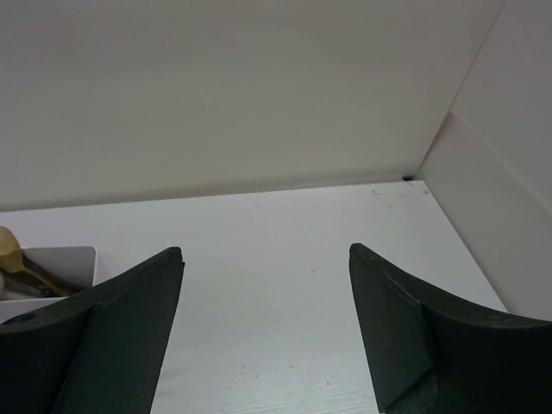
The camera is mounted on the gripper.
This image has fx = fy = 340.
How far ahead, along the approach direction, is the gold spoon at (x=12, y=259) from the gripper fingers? About 8.8 cm.
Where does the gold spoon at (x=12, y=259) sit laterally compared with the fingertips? My estimate is 24.5 cm to the left.
